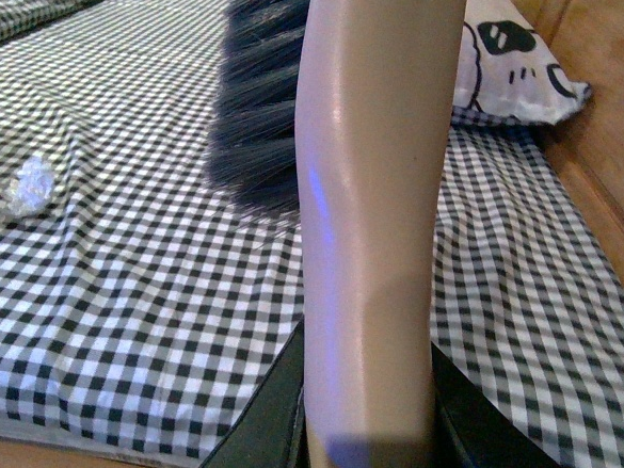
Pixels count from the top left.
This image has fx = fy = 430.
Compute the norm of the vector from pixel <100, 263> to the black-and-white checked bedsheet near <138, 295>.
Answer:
About 64 millimeters.
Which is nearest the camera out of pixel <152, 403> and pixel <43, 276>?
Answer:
Pixel <152, 403>.
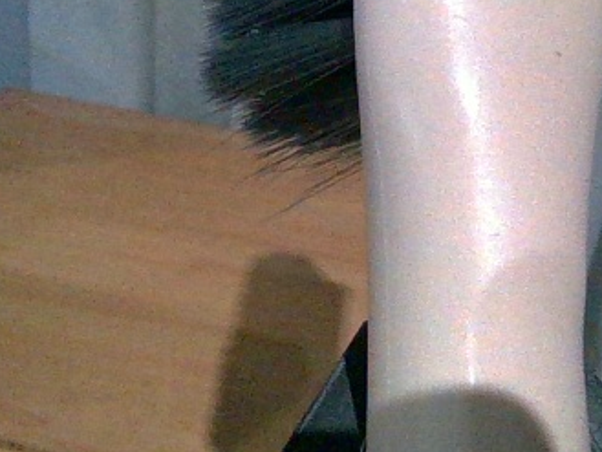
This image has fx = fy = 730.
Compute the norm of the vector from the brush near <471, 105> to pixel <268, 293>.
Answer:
About 402 millimeters.
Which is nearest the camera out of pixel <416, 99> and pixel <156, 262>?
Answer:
Pixel <416, 99>.
